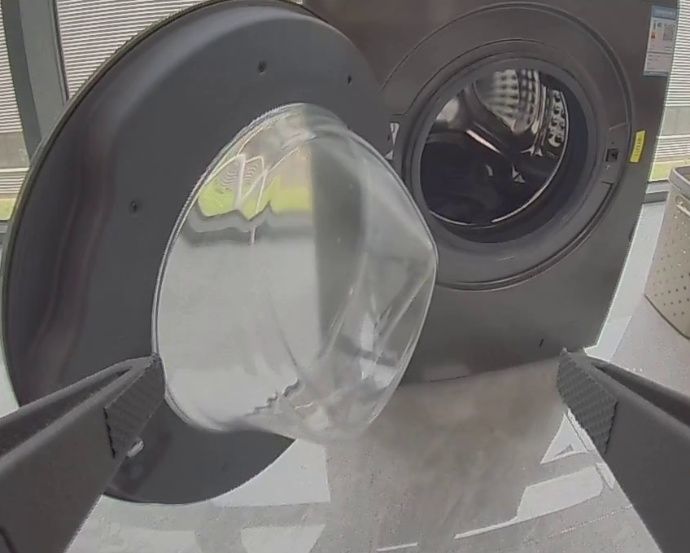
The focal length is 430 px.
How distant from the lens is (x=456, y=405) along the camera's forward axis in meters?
0.81

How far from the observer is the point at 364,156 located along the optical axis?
1.197ft

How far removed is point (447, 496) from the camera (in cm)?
66.8

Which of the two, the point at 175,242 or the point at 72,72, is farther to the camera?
the point at 72,72

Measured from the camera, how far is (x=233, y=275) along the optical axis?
28.0 cm

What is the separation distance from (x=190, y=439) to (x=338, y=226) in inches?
7.97

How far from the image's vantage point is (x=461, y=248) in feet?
2.19

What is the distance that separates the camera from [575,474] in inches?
26.31

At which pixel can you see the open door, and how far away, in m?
[108,223], 0.207 m

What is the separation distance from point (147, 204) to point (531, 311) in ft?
2.34

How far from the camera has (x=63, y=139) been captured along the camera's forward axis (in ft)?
0.61

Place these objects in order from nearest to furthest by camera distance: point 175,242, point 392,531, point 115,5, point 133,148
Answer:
point 133,148
point 175,242
point 392,531
point 115,5

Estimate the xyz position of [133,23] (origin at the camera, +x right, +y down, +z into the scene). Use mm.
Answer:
(-588, -649, 933)

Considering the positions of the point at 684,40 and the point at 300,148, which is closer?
the point at 300,148

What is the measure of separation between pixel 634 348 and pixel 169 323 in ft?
3.22

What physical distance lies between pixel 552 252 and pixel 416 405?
14.67 inches

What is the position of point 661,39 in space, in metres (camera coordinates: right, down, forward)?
(0.496, -0.329, 0.484)

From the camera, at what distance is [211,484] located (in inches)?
14.13
